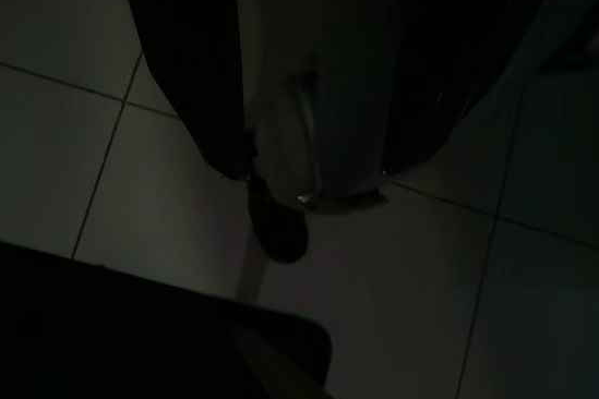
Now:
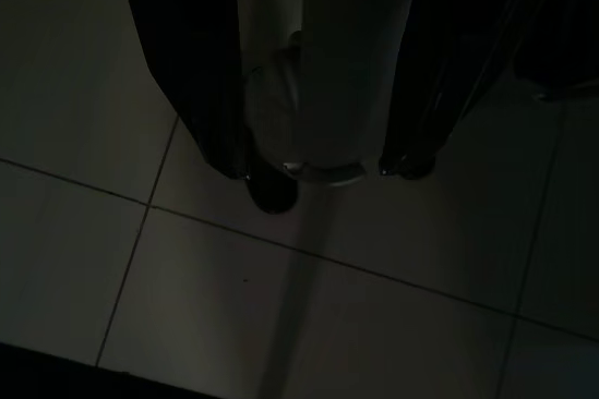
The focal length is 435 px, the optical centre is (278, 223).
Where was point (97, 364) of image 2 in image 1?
[73, 257]
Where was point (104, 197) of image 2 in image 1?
[80, 94]
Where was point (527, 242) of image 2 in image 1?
[506, 143]
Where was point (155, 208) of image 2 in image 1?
[131, 105]
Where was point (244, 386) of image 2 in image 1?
[221, 282]
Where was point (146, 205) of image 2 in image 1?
[122, 101]
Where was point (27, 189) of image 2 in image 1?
[4, 86]
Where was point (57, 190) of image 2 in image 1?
[33, 87]
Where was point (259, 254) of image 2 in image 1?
hidden
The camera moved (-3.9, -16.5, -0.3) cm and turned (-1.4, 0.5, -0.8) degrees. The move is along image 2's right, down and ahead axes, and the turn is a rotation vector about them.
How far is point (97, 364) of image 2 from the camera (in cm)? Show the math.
In image 1: (73, 257)
Lens distortion: small
Without the rotation = (73, 257) rotated by (1.4, -0.5, 0.8) degrees = (68, 244)
Disparity in y = 244 - 364 = -120 px
Pixels from centre = 244 - 223 = 21 px
Depth = (focal length * move down - pixels from centre * move ahead) / disparity = (435 * (-16.5) - 21 * (-0.3)) / (-120) = (-7177.5 - (-6.3)) / (-120) = -7171.2 / (-120) = 59.8 cm
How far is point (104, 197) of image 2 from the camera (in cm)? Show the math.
In image 1: (80, 94)
Lens distortion: small
Without the rotation = (80, 94) rotated by (1.4, -0.5, 0.8) degrees = (76, 79)
Disparity in y = 79 - 197 = -118 px
Pixels from centre = 79 - 223 = -144 px
Depth = (focal length * move down - pixels from centre * move ahead) / disparity = (435 * (-16.5) - (-144) * (-0.3)) / (-118) = (-7177.5 - 43.2) / (-118) = -7220.7 / (-118) = 61.2 cm
